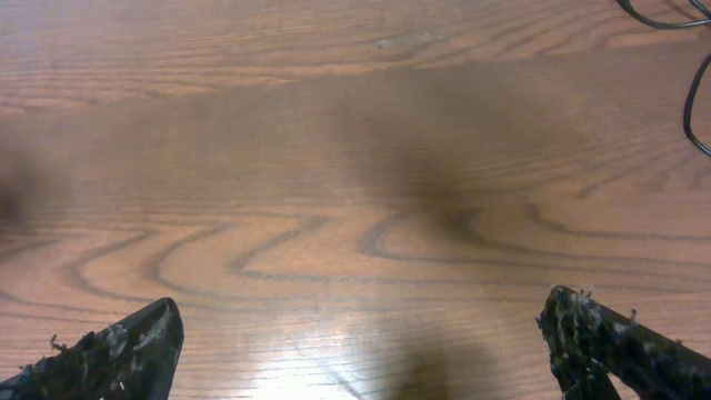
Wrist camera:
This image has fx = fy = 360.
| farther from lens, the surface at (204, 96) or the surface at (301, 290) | The surface at (204, 96) |
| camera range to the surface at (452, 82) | 42.4 centimeters |
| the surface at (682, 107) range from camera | 38.5 centimeters |
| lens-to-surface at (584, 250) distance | 35.0 centimeters |
